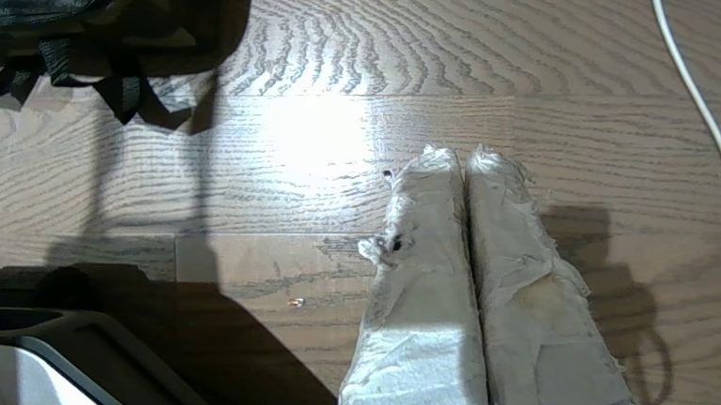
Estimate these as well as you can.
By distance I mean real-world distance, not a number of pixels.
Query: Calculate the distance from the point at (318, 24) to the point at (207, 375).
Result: 35.9 cm or so.
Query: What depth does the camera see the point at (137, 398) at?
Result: 37.4 cm.
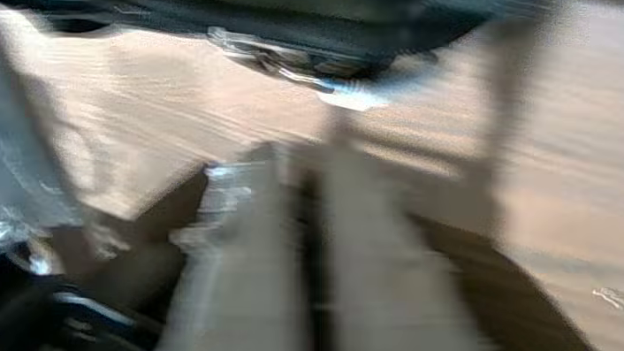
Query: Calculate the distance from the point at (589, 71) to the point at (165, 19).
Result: 23.3 cm or so.
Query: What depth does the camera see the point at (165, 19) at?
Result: 18.6 cm.
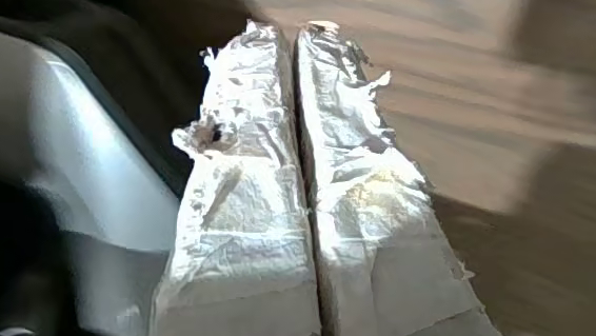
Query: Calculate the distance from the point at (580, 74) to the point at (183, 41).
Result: 33.5 cm or so.
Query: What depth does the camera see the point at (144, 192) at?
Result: 38.5 cm.
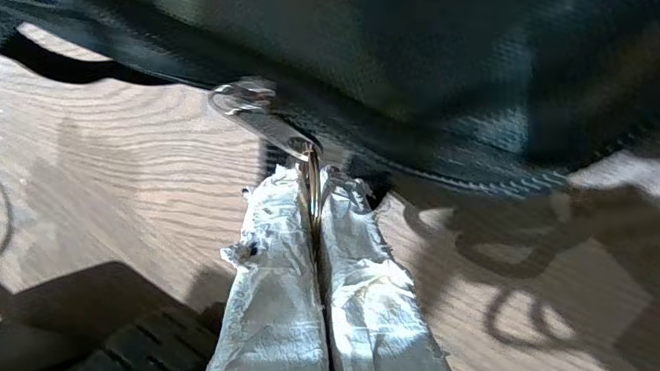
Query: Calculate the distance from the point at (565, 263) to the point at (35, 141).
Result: 42.3 cm or so.
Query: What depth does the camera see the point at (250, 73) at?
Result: 11.7 cm.
